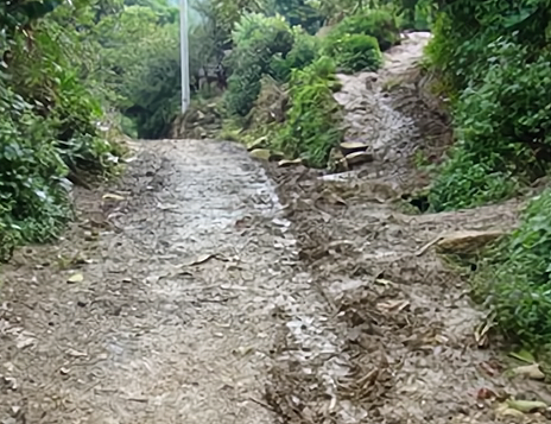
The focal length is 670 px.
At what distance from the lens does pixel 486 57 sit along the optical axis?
625cm

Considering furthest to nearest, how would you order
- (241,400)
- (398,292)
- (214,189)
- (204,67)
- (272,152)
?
1. (204,67)
2. (272,152)
3. (214,189)
4. (398,292)
5. (241,400)

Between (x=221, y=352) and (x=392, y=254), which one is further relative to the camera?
(x=392, y=254)

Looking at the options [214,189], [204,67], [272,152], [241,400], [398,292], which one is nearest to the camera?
[241,400]

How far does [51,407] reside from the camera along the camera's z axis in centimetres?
290

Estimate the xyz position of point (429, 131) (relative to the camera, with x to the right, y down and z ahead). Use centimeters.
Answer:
(163, -85, 732)

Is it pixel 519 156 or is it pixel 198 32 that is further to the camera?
pixel 198 32

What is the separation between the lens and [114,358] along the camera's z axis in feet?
11.1

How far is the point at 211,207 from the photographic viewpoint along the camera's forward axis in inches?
247

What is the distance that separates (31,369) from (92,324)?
58 centimetres

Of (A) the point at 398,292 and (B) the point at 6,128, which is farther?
(B) the point at 6,128

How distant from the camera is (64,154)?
6590mm

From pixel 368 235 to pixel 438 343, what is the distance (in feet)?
5.43

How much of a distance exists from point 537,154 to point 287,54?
30.9ft

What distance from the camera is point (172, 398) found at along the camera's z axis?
3.02 meters

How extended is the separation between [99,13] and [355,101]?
9306mm

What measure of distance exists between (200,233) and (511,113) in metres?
2.67

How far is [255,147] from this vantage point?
32.9 feet

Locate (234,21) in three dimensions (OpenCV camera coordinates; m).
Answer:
(-1.08, -4.90, 17.80)

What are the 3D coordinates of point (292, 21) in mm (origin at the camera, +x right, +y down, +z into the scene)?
(434, -4928, 17960)

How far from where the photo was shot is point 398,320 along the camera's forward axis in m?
3.65

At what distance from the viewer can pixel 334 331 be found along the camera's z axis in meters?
3.65

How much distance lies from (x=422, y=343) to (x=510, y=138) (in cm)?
272
